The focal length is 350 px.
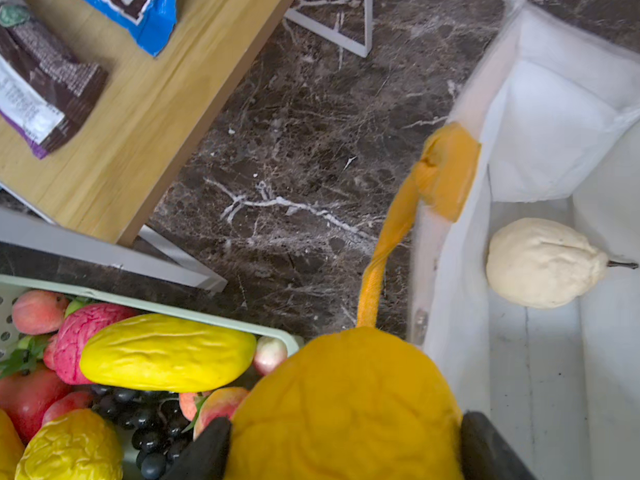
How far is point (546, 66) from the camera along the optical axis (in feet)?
0.523

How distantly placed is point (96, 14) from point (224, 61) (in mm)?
95

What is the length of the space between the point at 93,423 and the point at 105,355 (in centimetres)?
7.3

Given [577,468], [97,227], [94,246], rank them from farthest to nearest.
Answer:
[577,468] > [97,227] > [94,246]

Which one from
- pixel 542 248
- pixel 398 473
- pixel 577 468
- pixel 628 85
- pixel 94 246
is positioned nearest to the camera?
pixel 398 473

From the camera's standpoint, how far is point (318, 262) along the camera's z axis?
35.1cm

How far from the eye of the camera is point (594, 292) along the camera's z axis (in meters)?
0.277

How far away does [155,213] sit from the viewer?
15.29 inches

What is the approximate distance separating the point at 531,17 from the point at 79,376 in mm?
382

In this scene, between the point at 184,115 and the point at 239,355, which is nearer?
the point at 184,115

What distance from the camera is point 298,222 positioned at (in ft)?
1.187

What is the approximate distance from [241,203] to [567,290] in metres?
0.307

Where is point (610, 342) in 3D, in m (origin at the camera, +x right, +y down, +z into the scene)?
(0.234, 0.077, 0.260)

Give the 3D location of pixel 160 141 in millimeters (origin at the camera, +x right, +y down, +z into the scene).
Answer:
(-93, -54, 213)

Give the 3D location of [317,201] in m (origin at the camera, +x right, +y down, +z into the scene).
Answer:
(-0.001, -0.037, 0.363)

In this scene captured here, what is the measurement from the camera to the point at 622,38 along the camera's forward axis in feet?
1.129

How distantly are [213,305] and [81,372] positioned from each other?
0.368 feet

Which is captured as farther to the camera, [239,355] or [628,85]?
[239,355]

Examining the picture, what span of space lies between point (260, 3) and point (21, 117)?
15.1 cm

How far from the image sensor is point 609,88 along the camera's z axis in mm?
146

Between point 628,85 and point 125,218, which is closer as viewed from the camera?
point 628,85

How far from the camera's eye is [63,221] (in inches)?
8.36

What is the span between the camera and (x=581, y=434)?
28.4 cm
